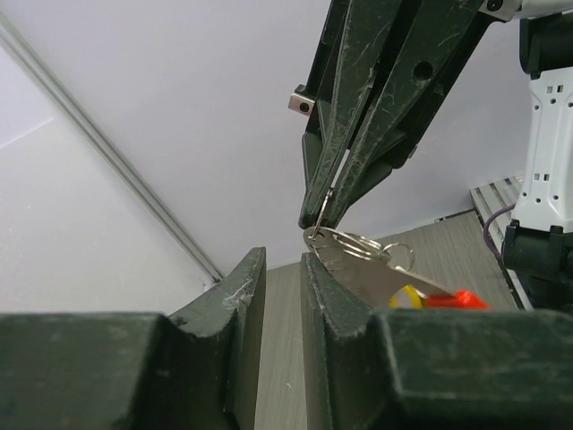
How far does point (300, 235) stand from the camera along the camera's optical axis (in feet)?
3.00

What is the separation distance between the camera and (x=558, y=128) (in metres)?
0.40

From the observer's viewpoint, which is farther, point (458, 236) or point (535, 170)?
point (458, 236)

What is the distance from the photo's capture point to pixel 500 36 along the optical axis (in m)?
0.59

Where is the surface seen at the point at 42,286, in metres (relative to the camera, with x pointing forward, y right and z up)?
(0.632, -0.445, -0.127)

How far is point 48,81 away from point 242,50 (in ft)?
1.42

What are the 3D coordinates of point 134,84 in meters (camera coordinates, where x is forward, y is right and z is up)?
(0.739, -0.323, 0.280)

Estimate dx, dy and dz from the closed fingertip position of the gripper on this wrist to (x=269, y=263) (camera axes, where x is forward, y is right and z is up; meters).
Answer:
(0.836, -0.045, -0.115)

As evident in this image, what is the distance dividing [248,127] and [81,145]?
38.5 cm

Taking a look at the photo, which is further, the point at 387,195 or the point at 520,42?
the point at 387,195

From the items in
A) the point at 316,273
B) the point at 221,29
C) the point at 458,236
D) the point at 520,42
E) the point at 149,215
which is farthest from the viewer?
the point at 149,215

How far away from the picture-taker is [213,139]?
31.04 inches

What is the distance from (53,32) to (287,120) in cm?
50.5

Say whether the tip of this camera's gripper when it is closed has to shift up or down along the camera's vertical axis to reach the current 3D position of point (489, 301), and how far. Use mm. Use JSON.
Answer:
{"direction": "down", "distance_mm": 120}

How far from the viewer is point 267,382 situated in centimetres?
65.5

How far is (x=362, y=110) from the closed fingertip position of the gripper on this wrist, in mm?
72

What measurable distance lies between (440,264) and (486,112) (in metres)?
0.31

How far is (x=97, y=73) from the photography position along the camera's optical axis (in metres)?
0.73

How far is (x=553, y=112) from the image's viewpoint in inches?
15.57

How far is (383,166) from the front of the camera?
0.19 metres

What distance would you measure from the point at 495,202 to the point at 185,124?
677mm

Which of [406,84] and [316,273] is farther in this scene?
[406,84]

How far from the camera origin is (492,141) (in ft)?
2.29

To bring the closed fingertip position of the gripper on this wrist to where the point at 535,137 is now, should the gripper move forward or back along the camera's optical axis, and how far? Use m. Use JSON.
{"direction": "forward", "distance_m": 0.269}

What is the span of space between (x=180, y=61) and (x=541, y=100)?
61.3 centimetres

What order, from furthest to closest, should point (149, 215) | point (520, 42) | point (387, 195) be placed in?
point (149, 215) > point (387, 195) > point (520, 42)

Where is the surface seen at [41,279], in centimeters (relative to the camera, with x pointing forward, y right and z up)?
(63.3, -44.8, -11.6)
